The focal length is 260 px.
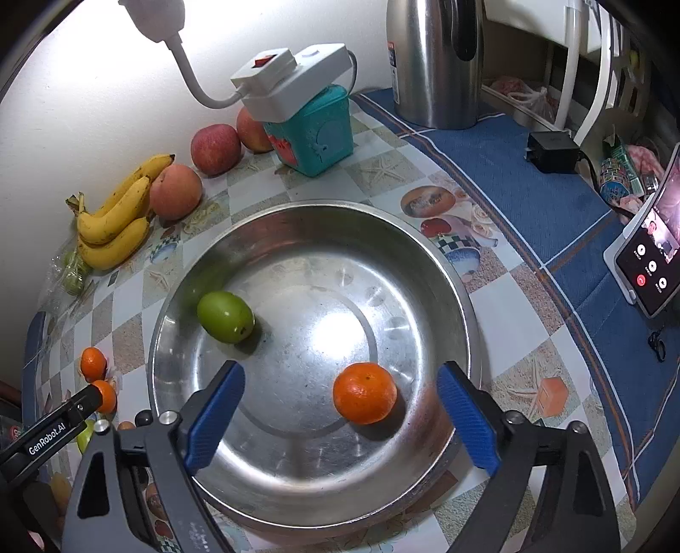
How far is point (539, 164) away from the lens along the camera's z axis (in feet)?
0.699

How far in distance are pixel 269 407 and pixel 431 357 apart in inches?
4.58

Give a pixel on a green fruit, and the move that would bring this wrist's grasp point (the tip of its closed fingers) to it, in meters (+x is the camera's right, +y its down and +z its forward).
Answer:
(225,317), offset (-0.080, -0.019, 0.041)

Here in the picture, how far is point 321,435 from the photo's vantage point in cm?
15.4

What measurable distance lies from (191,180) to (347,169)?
0.188 metres

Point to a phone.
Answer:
[650, 260]

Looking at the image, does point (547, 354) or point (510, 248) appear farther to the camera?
point (510, 248)

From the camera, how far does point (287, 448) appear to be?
0.153 metres

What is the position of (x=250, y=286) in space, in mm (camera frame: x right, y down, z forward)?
(-75, -5, 213)

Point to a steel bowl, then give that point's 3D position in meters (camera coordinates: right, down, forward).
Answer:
(425,255), at (0.056, -0.024, 0.161)

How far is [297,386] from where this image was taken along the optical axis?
172 mm

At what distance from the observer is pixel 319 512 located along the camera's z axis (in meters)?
0.112

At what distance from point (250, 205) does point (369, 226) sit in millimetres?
148

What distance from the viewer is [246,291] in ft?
0.696

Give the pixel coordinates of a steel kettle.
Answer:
[434, 60]

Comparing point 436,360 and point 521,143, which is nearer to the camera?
point 436,360

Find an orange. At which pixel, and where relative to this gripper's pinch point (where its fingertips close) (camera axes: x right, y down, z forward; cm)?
(364, 392), offset (1.3, 1.7, 0.3)

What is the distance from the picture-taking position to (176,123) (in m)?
0.285

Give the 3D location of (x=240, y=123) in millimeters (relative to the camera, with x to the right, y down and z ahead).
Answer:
(-130, -224, 275)

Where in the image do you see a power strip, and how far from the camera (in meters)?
[292, 83], 0.160 meters

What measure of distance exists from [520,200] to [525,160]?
0.088m

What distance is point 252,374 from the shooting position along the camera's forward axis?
18.1 centimetres

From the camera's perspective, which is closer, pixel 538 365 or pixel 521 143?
pixel 538 365
